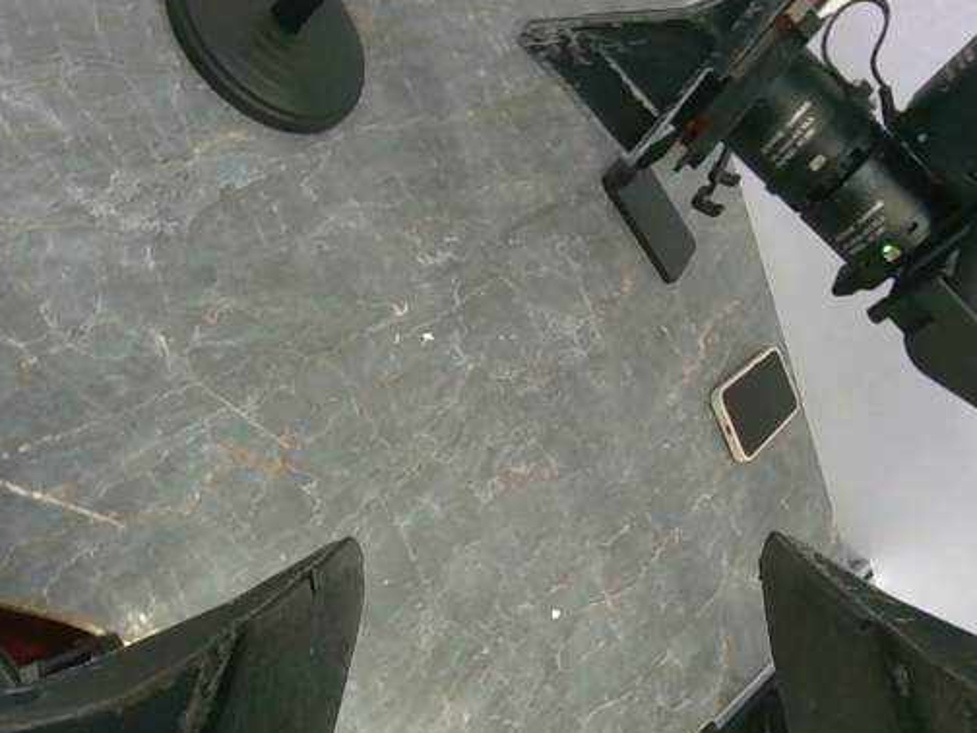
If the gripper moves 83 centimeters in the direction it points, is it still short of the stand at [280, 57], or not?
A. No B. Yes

A.

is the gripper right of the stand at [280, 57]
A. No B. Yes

B.

